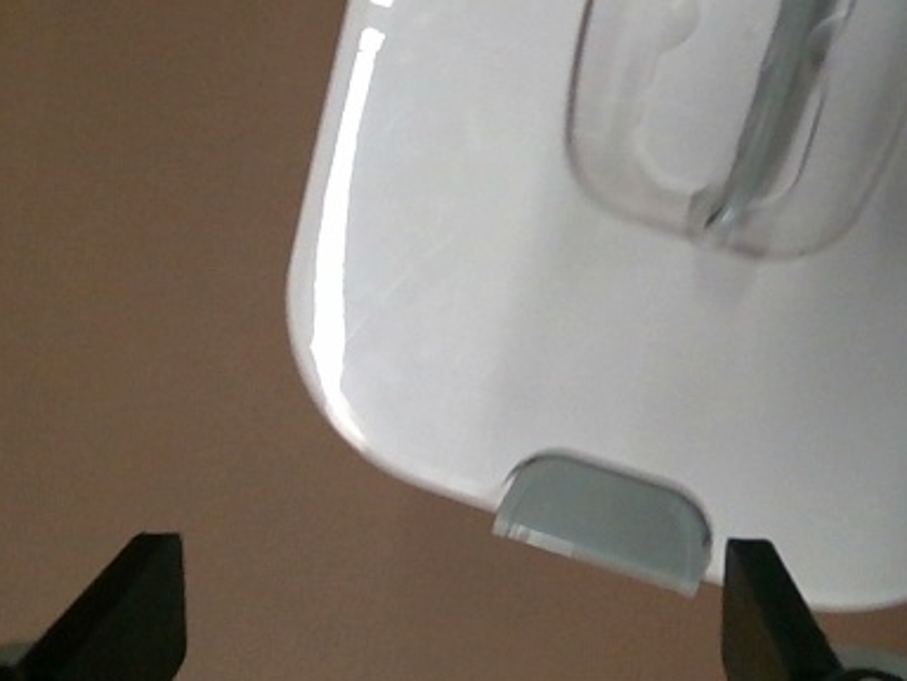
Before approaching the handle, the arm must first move 0.09 m to the right and 0.10 m up.
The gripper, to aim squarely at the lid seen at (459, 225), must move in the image up.
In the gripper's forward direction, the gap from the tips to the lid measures 0.12 m.
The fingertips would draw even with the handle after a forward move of 0.11 m.
